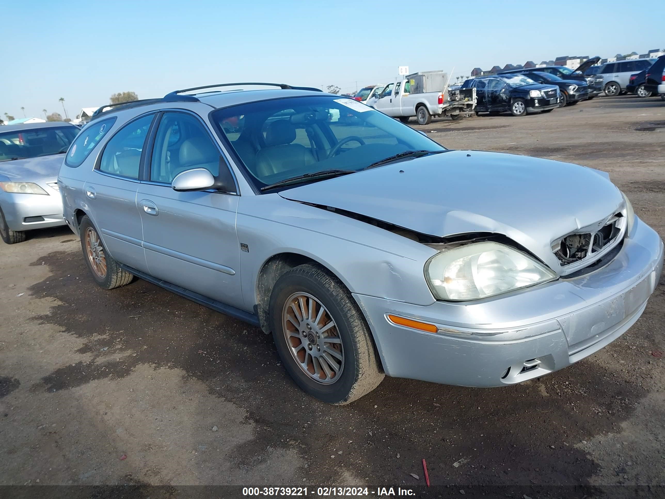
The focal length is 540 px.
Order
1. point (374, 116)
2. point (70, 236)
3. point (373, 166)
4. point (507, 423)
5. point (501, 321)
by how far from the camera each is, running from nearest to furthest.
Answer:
1. point (501, 321)
2. point (507, 423)
3. point (373, 166)
4. point (374, 116)
5. point (70, 236)

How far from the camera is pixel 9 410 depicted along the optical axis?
10.8 ft

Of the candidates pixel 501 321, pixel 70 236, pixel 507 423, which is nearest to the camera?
pixel 501 321

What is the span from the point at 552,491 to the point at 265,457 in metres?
1.29

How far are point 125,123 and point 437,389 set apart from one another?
3.33 metres

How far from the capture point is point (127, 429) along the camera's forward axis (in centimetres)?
297

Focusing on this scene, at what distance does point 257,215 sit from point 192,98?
4.32 feet

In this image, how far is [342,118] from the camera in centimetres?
391

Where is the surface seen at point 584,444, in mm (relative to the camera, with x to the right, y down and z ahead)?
(1147, 887, 2438)

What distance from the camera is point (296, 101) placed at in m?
3.88

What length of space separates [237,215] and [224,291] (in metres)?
0.58

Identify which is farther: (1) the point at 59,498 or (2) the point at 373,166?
(2) the point at 373,166

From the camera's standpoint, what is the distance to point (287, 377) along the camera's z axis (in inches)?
131

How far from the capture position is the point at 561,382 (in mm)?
2934

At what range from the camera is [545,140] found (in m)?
12.6

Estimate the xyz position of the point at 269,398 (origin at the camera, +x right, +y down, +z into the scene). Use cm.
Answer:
(-36, 87, 311)

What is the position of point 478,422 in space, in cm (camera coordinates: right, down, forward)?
(73, 87, 270)

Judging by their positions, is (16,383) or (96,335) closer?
(16,383)

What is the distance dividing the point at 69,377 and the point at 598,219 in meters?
3.40

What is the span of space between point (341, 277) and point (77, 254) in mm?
5431

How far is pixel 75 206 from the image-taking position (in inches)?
202

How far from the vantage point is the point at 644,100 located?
21.4m

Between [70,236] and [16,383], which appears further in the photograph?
[70,236]
